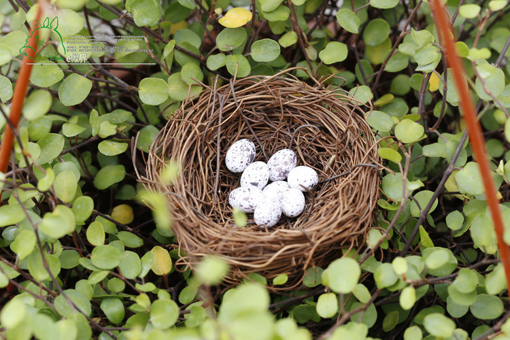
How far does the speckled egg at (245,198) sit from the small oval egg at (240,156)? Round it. Approx. 3cm.
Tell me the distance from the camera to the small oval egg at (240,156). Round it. Approx. 31cm.
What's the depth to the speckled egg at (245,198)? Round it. Approx. 30cm.
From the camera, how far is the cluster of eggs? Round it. Approx. 31cm.
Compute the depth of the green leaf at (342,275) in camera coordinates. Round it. Approx. 22cm.
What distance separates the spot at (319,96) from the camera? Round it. Approx. 30cm.
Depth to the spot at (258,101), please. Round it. Approx. 31cm.
